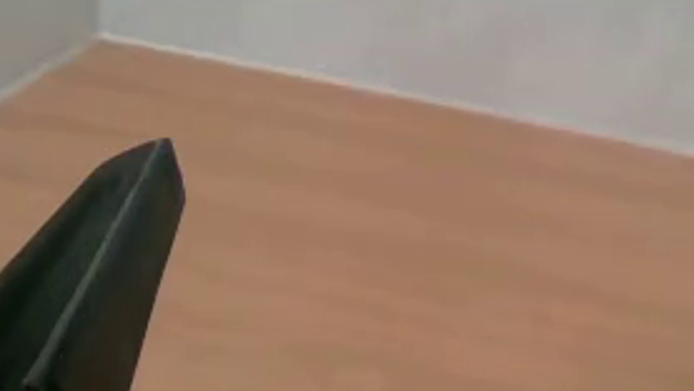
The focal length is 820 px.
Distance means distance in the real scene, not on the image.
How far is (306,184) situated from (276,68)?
0.28 m

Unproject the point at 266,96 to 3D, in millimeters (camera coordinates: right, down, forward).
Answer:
(-89, -114, 956)

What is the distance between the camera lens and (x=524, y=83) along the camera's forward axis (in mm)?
957

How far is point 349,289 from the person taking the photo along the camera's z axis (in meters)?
0.66

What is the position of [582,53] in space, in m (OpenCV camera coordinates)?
(0.274, -0.164, 0.923)

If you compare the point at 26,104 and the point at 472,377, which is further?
the point at 26,104

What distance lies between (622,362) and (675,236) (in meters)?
0.22

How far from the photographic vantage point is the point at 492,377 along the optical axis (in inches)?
22.92

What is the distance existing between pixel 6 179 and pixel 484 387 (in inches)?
18.02

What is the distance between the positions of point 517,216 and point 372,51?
1.020 ft

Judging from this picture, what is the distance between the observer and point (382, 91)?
3.292 feet

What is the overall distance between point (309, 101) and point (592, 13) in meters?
0.34

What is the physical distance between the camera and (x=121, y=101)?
900mm

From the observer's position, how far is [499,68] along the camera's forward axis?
3.133ft

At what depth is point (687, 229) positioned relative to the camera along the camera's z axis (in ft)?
2.61

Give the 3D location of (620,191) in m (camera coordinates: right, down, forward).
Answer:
(0.293, -0.004, 0.848)

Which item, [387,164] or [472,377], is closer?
[472,377]

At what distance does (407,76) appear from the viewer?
98.8cm

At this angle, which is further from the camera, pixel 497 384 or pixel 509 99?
pixel 509 99

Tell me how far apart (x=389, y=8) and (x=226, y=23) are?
203 mm

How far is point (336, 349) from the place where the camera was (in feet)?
1.95
